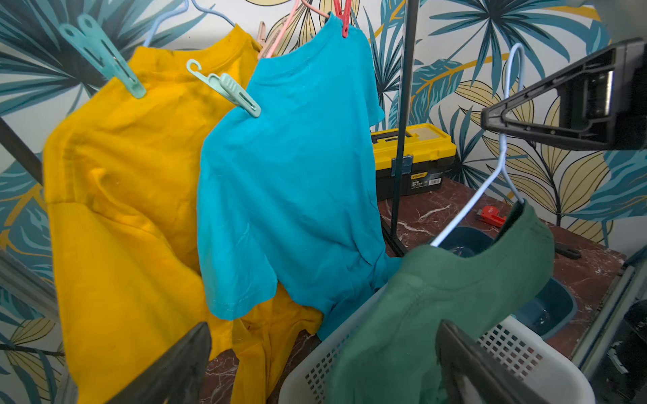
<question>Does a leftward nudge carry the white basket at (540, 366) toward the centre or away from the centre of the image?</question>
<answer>Toward the centre</answer>
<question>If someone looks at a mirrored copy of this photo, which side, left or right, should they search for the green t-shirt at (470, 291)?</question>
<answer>Left</answer>
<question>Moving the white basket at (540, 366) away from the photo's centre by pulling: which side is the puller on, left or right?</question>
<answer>Right</answer>
